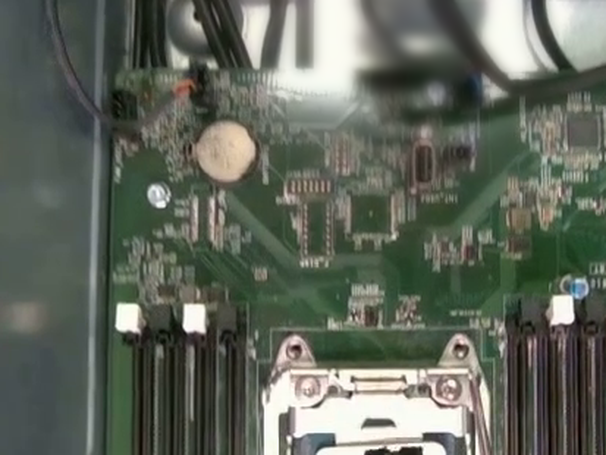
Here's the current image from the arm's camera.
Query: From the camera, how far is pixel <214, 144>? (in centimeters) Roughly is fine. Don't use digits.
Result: twenty centimetres
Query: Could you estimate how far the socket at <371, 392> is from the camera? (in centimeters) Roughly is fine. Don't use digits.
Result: nineteen centimetres
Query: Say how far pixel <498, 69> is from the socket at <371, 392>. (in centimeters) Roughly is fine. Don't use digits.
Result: eleven centimetres
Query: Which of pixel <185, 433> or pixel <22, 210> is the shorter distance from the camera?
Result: pixel <22, 210>
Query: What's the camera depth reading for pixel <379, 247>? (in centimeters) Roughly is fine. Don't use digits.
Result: twenty centimetres
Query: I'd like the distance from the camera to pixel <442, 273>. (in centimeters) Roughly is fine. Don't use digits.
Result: nineteen centimetres
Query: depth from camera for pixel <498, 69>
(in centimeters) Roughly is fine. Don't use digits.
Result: seventeen centimetres
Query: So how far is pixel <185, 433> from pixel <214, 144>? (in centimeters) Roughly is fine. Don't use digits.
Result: ten centimetres
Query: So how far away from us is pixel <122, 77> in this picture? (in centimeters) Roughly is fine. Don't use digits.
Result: twenty-one centimetres
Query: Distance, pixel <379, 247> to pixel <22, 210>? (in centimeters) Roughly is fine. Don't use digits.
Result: eleven centimetres
